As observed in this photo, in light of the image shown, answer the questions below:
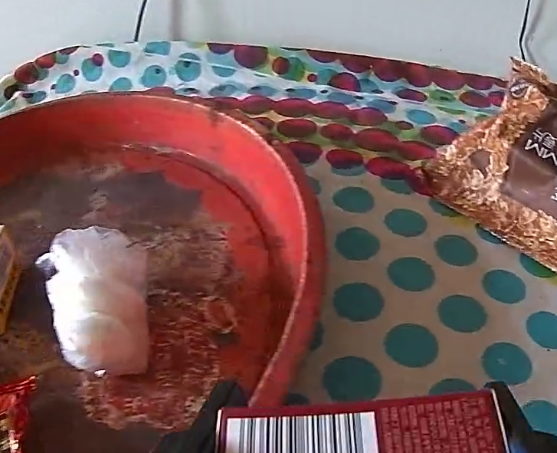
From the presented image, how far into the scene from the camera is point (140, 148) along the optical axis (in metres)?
0.333

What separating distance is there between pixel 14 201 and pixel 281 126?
0.206 metres

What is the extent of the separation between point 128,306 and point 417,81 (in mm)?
341

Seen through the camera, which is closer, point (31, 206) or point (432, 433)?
point (432, 433)

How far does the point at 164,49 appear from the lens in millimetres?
412

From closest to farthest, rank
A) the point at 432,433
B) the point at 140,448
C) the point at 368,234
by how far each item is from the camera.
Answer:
the point at 432,433 < the point at 140,448 < the point at 368,234

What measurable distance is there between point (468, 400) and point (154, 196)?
23.9 centimetres

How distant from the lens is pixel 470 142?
0.269 m

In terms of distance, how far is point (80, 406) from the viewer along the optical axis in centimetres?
18.0

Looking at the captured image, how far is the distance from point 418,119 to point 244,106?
0.469ft

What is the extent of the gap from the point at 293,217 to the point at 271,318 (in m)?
0.049

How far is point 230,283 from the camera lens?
0.760 feet

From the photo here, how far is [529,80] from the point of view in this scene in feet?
0.873

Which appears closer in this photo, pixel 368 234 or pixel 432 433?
pixel 432 433

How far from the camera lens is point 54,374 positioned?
19.2 cm

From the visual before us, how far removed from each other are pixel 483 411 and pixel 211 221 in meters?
0.204

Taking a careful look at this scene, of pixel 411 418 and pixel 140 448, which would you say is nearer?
pixel 411 418

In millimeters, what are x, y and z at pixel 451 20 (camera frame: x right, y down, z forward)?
(166, -213, 422)

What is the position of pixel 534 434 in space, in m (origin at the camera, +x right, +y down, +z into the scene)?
(0.050, 0.041, 0.077)

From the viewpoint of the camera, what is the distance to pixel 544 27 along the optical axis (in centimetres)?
40.1

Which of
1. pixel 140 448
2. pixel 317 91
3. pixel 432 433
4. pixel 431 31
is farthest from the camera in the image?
pixel 431 31

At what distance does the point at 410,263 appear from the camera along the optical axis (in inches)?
9.53

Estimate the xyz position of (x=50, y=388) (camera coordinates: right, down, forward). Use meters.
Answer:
(-0.106, 0.069, 0.186)
